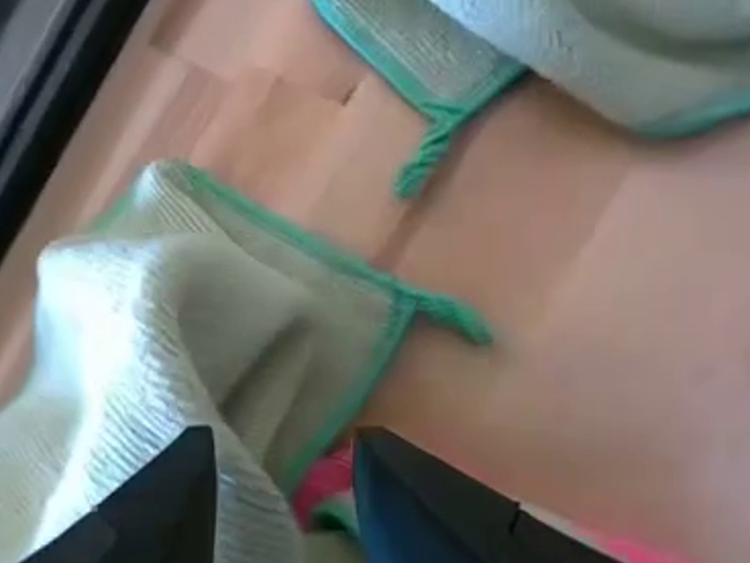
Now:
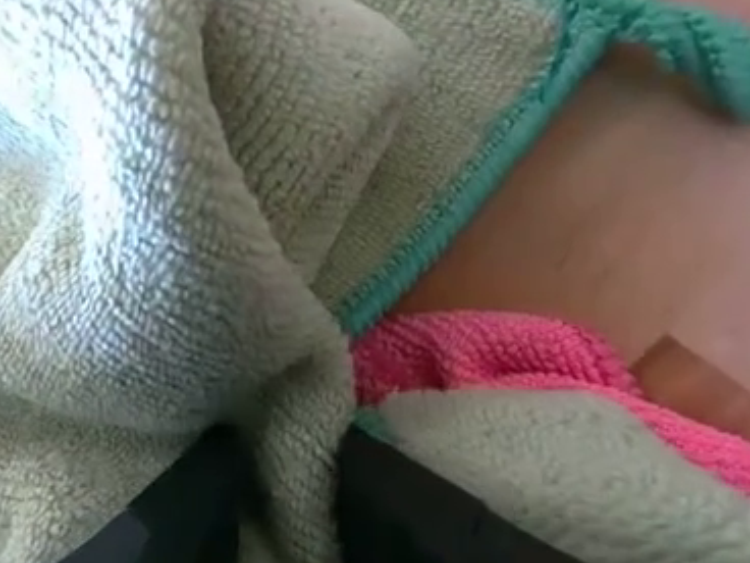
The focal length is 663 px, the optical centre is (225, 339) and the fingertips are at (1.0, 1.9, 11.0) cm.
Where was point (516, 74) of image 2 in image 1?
[378, 326]
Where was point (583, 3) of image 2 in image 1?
[399, 295]
